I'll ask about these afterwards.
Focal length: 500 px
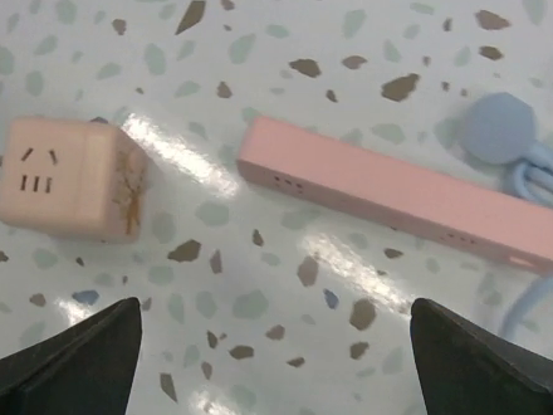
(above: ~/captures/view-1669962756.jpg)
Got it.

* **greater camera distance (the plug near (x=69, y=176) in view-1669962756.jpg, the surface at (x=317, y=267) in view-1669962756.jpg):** The surface at (x=317, y=267) in view-1669962756.jpg
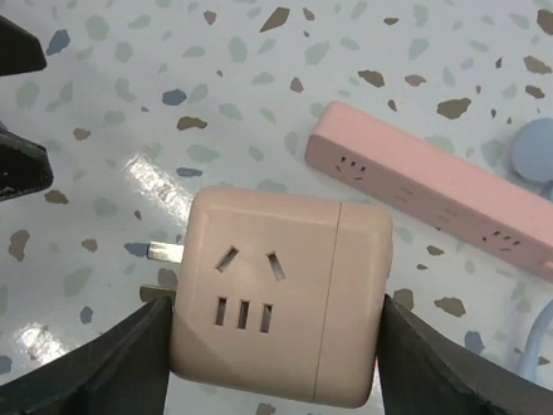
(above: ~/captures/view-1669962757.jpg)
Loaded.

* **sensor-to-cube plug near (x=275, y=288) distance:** 13 centimeters
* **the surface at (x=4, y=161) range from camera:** 14 centimeters
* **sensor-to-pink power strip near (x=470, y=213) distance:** 28 centimeters
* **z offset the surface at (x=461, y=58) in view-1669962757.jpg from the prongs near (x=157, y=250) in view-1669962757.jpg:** 5 centimeters
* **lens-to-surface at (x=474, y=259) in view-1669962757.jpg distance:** 31 centimeters
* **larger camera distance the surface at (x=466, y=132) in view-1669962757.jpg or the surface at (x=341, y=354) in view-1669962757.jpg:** The surface at (x=466, y=132) in view-1669962757.jpg
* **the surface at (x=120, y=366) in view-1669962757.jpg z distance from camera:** 10 centimeters
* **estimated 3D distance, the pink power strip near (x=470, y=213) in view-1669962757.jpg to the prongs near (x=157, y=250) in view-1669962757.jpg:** 18 centimeters
